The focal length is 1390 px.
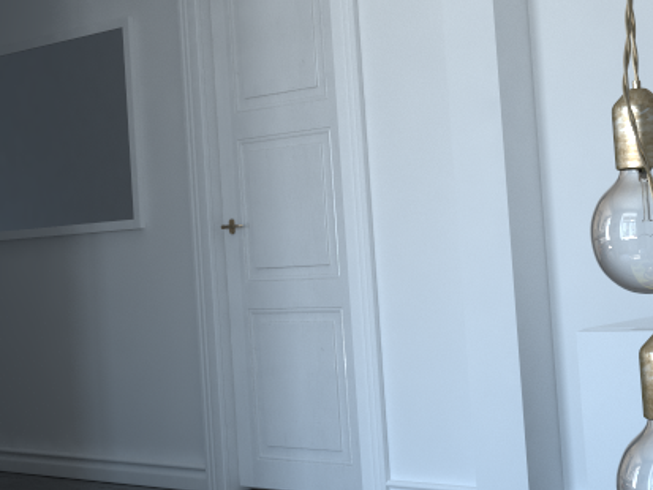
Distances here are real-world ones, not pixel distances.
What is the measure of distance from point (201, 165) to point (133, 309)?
83 centimetres

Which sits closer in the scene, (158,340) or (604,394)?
(604,394)

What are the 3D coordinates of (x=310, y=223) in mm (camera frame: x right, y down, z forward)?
(-61, -89, 5663)

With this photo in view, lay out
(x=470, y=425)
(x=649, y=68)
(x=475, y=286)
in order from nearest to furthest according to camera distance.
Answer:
(x=649, y=68) < (x=475, y=286) < (x=470, y=425)

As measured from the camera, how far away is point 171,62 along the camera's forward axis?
6.14m

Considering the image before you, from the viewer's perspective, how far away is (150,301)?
6323mm

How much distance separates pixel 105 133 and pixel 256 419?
153 centimetres

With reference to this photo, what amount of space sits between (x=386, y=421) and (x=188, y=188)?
141cm

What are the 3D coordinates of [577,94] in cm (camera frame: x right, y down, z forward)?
(85, -51, 465)

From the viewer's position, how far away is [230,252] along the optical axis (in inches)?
237

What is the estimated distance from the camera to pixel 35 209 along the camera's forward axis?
6.88 m

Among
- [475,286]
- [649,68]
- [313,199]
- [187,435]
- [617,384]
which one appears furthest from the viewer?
[187,435]

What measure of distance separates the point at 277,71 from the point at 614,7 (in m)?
1.69

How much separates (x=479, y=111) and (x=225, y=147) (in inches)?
63.4

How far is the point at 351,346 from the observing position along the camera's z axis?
5.54 m

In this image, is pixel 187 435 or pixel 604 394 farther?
pixel 187 435

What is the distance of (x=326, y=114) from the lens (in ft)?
18.3

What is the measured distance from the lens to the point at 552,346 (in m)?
4.78

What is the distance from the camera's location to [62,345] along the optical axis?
6808 millimetres

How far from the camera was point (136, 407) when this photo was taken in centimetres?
643

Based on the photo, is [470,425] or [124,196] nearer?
[470,425]

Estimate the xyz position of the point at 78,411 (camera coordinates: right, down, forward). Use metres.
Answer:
(-1.16, 0.78, 6.74)

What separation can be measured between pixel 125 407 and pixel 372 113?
201 cm
